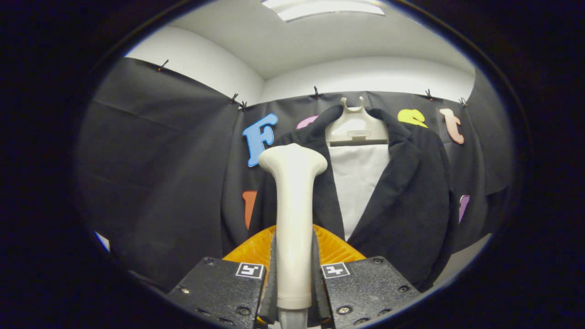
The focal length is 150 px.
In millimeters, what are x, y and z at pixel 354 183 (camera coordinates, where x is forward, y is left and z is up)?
(231, -96, -34)

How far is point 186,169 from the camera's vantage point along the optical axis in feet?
1.926

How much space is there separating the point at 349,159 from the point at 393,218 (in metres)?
0.141

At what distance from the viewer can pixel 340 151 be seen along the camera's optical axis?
0.847 feet

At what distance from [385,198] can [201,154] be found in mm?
836

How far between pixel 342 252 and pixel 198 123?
90.8cm

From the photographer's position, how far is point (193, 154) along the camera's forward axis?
636mm

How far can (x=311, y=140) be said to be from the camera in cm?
27.7

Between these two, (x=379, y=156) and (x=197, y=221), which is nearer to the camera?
(x=379, y=156)

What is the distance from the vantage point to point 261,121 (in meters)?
0.917

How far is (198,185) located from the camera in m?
0.638

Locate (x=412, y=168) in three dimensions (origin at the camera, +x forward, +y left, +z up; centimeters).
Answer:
(18.7, -19.1, -0.4)

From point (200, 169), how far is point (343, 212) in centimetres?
74.6

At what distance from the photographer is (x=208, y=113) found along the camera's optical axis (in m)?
0.736

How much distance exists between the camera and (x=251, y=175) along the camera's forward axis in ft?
2.629

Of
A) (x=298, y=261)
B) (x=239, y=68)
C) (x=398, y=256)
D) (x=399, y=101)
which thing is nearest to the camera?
(x=298, y=261)

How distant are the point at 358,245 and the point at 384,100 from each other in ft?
2.980

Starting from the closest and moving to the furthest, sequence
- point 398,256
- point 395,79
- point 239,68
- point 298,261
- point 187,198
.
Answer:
point 298,261 < point 398,256 < point 187,198 < point 395,79 < point 239,68

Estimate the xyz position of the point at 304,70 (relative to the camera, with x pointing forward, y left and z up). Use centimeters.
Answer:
(157.7, -10.7, 148.2)

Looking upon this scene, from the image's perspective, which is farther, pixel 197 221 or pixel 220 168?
pixel 220 168

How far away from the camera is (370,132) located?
0.866 feet

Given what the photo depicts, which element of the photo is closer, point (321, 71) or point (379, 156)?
point (379, 156)

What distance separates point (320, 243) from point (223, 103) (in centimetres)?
108.4
